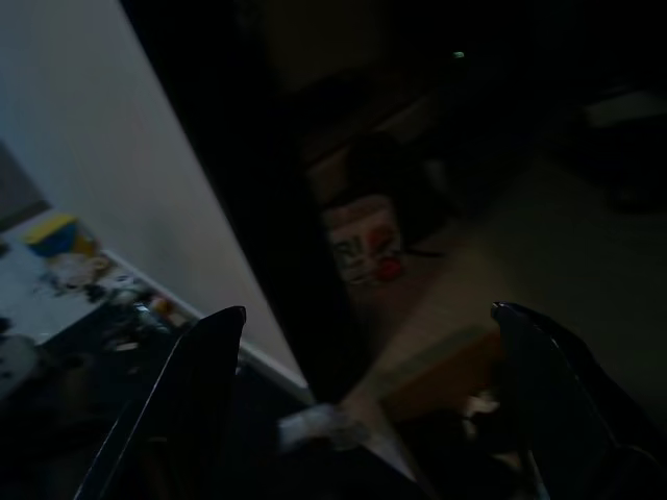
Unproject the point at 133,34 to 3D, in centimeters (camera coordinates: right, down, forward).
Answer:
(-28.6, -30.2, 60.8)

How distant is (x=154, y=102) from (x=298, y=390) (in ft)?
2.344

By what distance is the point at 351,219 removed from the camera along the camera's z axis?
122.1 cm

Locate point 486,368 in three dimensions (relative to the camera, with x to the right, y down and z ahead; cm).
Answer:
(32.3, 26.1, 88.6)

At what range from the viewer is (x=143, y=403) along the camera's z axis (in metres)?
0.071

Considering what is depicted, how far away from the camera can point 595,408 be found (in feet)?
0.228

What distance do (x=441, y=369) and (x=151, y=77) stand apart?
0.732 m

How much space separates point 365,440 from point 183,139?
71.9 centimetres

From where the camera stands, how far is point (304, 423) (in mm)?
954

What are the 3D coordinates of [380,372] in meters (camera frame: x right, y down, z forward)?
(0.121, 0.321, 1.057)

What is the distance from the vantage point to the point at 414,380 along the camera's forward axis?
2.709ft

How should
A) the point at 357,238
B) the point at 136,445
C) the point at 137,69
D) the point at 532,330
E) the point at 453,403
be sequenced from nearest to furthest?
1. the point at 136,445
2. the point at 532,330
3. the point at 137,69
4. the point at 453,403
5. the point at 357,238

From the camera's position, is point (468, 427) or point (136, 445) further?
point (468, 427)

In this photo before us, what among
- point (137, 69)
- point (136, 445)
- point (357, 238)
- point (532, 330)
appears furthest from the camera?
point (357, 238)

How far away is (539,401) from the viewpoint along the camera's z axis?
8.6 cm

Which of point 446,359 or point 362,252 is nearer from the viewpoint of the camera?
point 446,359

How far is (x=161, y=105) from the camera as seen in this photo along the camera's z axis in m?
0.670

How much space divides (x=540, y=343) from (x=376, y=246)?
117.2 centimetres

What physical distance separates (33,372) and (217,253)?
23.97 inches

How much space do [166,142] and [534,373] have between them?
30.09 inches

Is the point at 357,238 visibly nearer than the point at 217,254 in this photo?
No

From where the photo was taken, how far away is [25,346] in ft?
1.046

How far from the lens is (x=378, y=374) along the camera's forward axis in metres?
1.053
